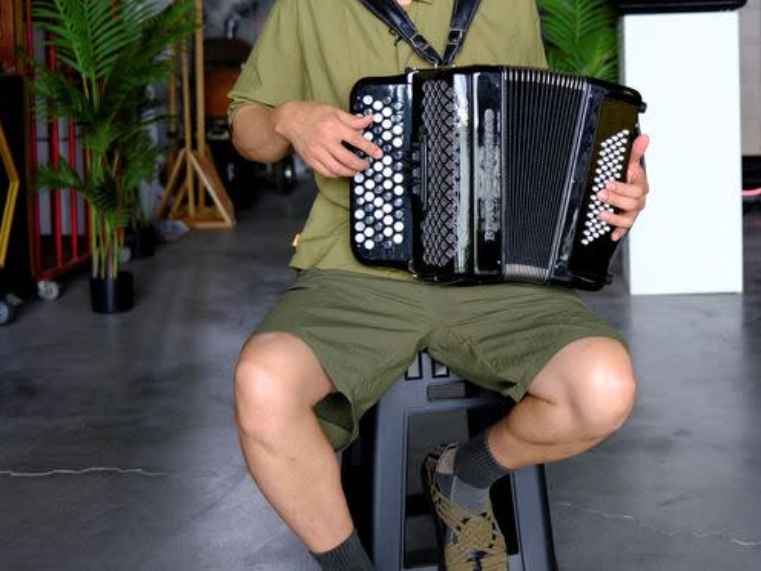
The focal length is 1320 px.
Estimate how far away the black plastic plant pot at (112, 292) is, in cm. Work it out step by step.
Opposite edges: (89, 291), (134, 291)
Real size ≈ 15.5 cm
Size in the image = 134 - 89 = 45 px
Distance = focal length · real size / size in the image = 1320 · 15.5 / 45 = 454.7 cm
